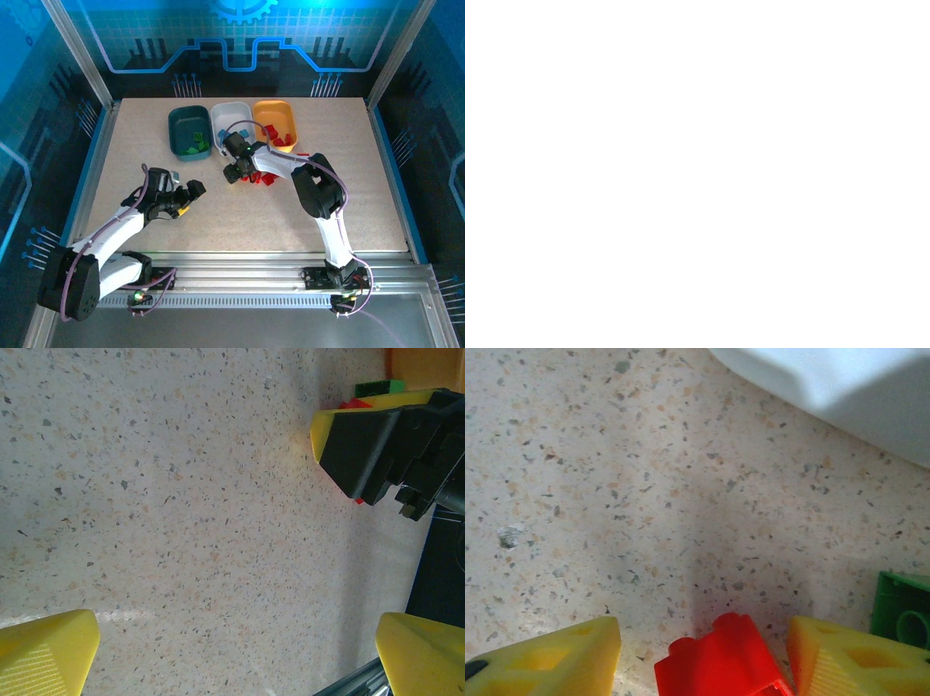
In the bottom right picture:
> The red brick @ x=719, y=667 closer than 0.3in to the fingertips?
no
